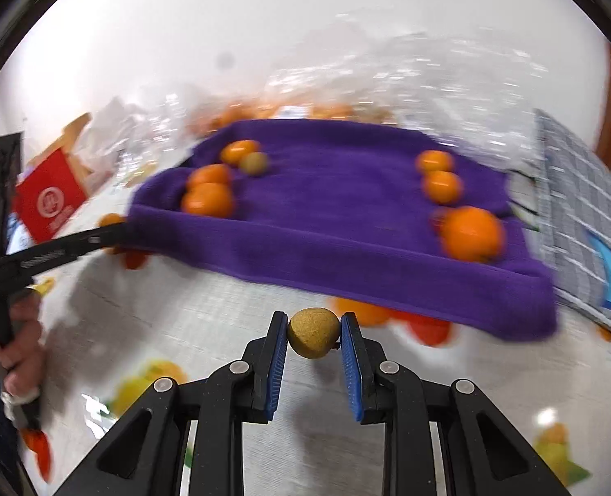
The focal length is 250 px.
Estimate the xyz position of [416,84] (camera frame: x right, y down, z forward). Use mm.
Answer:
(150, -226, 266)

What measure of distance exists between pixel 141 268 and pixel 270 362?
0.170 m

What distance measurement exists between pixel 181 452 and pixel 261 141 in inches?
12.95

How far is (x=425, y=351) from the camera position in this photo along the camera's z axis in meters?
0.123

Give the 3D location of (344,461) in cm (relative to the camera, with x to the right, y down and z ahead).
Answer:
(1.8, 10.1, 8.6)

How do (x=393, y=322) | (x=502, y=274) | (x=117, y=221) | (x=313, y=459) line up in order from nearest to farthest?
(x=313, y=459), (x=502, y=274), (x=393, y=322), (x=117, y=221)

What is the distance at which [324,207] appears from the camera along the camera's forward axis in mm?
211

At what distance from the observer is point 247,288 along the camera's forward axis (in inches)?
6.53

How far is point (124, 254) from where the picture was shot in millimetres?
199

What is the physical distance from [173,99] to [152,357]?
40.0 centimetres

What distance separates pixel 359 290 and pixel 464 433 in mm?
107

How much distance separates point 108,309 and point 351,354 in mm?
193

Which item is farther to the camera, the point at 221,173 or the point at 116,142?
the point at 116,142

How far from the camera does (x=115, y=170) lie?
470 mm

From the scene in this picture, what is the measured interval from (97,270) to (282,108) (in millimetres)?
349

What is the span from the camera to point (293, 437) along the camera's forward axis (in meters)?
0.097

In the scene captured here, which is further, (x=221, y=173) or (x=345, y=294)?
(x=221, y=173)

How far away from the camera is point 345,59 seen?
320mm

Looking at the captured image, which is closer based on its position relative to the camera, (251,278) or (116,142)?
(251,278)

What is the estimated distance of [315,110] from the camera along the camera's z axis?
33.3 centimetres

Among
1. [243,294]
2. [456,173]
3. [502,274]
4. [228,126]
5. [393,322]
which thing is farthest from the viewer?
[228,126]

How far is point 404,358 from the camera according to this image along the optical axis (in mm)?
122

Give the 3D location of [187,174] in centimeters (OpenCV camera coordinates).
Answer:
(-12.5, -7.8, 23.7)
